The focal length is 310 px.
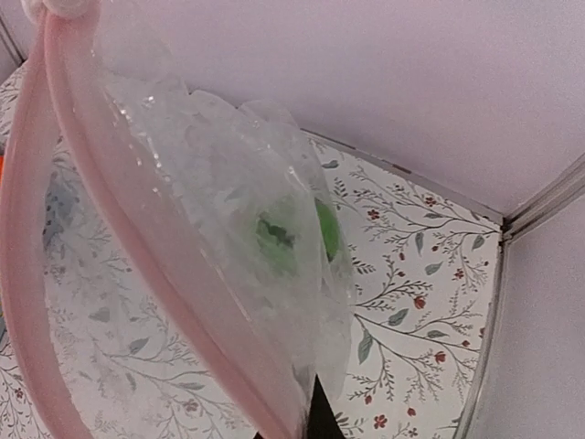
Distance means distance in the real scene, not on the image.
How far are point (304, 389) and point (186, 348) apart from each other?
0.28 meters

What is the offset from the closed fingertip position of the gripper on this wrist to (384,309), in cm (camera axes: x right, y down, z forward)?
(10.5, 5.6, 25.1)

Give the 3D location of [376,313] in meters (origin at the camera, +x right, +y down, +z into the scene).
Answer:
(0.096, 0.111, 0.342)

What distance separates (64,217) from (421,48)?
1.660ft

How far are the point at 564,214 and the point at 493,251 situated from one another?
4.80 inches

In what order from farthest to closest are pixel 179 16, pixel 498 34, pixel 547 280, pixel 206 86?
pixel 206 86, pixel 179 16, pixel 547 280, pixel 498 34

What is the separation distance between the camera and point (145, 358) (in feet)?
0.98

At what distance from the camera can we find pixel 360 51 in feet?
1.04

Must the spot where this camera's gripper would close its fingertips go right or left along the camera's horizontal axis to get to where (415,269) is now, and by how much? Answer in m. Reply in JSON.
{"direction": "right", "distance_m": 0.152}

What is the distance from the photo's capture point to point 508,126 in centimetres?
30.6

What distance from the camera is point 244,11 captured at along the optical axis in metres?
0.32

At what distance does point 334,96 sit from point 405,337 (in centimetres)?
31.7

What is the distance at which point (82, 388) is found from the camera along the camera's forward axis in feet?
0.89

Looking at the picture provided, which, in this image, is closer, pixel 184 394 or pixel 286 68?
pixel 184 394

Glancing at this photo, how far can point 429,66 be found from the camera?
29.5cm

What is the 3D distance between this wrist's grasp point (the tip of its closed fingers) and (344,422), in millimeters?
263

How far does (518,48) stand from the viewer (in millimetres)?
225

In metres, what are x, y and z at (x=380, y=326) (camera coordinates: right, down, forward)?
(0.100, 0.125, 0.336)

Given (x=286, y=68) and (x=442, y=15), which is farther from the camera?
(x=286, y=68)

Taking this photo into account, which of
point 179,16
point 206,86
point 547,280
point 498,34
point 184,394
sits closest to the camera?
point 498,34

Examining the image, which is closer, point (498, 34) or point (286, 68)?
point (498, 34)

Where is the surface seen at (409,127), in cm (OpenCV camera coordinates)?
(15.2, -11.9, 38.2)

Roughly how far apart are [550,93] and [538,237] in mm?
222

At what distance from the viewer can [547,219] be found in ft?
1.16

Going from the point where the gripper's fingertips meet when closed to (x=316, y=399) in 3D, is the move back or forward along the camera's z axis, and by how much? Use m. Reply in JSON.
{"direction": "back", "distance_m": 0.023}

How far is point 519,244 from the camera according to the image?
407 millimetres

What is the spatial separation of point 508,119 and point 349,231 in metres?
0.25
